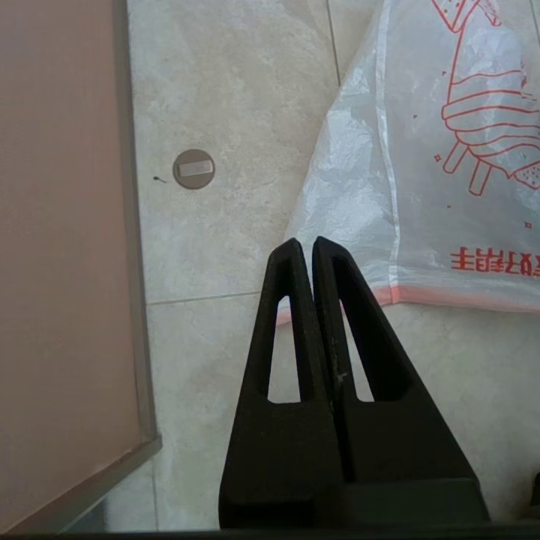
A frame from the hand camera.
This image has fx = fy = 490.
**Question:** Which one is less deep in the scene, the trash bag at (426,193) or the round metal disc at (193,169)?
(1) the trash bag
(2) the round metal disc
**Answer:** (1)

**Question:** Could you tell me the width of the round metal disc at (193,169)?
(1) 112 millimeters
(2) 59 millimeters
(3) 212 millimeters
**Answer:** (2)

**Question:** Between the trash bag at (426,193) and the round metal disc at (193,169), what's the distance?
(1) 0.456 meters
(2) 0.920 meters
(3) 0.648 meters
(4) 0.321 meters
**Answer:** (4)

